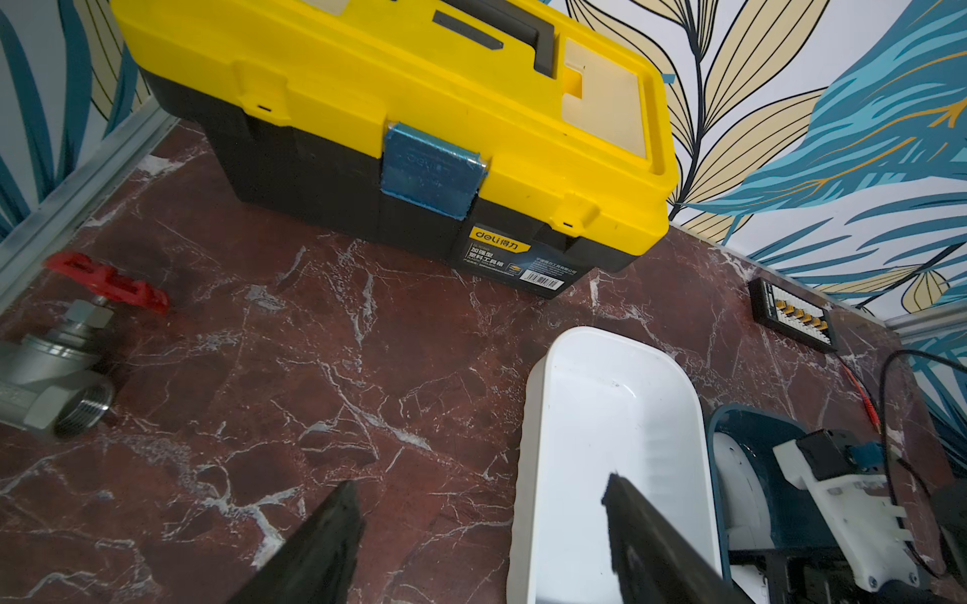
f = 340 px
> In the end effector's frame, what's the up/down move from the current aim to the toolbox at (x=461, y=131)?
Just 82 millimetres up.
> What is the depth gap between the gripper fingertips and the toolbox, along the approach direction only?
Estimated 168 millimetres.
> Checking alignment with the toolbox: does the arm go left or right?
My answer: left.
